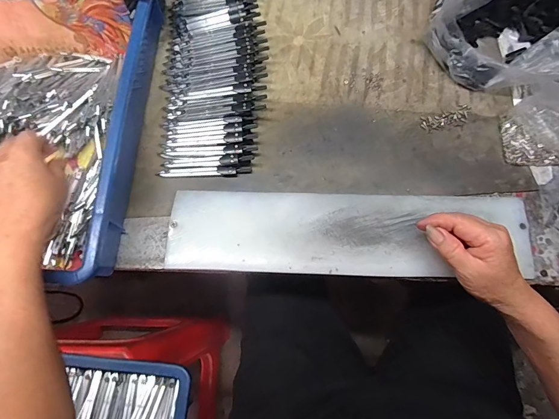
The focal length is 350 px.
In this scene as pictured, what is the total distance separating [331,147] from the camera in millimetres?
436

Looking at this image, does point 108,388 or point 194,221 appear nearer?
point 194,221

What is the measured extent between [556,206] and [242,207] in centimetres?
36.0

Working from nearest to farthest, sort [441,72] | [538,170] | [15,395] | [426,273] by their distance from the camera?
[15,395], [426,273], [538,170], [441,72]

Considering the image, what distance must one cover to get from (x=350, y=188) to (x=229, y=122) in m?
0.17

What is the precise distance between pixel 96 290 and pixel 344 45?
93.8cm

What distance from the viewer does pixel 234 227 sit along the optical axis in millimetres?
400

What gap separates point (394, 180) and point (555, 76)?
0.688 feet

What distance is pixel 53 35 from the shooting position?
1.441 feet

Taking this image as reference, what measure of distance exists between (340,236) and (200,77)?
0.885ft

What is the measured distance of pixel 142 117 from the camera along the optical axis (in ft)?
1.48

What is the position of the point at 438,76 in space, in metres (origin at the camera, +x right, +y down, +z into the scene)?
(0.210, -0.176, 0.461)

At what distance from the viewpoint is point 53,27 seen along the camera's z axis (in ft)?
1.42

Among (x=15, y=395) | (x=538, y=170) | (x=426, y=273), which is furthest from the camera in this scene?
(x=538, y=170)

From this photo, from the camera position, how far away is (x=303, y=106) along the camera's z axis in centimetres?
45.6

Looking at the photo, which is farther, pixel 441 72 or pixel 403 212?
pixel 441 72

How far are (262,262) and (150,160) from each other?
0.19 metres

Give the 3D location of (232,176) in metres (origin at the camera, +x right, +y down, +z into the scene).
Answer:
(-0.058, -0.041, 0.427)

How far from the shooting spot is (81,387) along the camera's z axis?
48.5 cm

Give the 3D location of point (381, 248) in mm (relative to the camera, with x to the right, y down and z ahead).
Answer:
(113, 44, 386)

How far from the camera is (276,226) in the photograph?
398 mm

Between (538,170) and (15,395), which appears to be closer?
(15,395)

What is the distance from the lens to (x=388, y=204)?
1.321 feet
